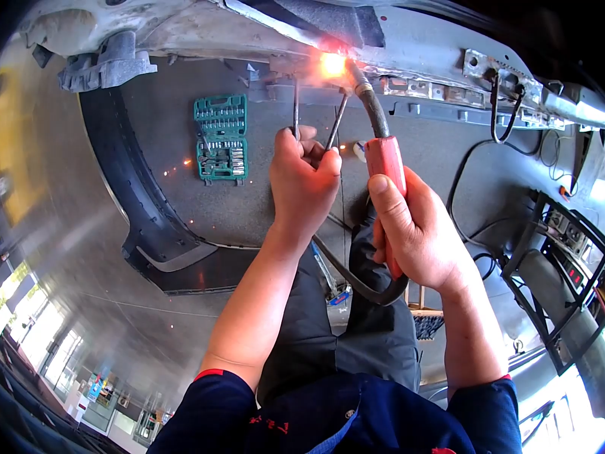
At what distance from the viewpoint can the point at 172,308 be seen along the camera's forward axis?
152.6 cm

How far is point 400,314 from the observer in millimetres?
536

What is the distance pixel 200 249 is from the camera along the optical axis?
4.070 ft

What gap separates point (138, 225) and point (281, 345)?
928mm

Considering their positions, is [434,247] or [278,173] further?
[278,173]

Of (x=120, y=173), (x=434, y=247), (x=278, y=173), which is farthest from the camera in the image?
(x=120, y=173)

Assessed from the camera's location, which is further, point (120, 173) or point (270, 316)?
point (120, 173)

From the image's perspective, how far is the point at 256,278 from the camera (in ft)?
0.923

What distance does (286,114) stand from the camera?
0.896 metres

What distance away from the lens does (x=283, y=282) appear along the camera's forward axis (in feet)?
0.955

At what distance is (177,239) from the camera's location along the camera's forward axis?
42.50 inches

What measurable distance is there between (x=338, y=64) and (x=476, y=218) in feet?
4.022

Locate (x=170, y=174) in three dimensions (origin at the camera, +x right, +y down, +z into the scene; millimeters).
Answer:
(-699, -285, 1067)

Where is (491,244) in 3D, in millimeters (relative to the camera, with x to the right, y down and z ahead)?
(1149, 99, 1061)

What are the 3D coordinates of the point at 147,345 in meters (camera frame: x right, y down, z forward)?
(-1.707, 1.275, 1.862)

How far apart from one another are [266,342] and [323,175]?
9.21 inches

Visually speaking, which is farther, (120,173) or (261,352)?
(120,173)

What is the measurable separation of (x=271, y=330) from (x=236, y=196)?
0.888m

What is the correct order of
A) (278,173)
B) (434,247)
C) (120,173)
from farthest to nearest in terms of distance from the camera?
(120,173) → (278,173) → (434,247)

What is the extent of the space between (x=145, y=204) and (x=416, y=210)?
1.250 meters

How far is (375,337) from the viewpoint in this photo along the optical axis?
0.486 meters

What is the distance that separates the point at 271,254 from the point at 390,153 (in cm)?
17.6

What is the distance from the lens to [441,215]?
18.6cm
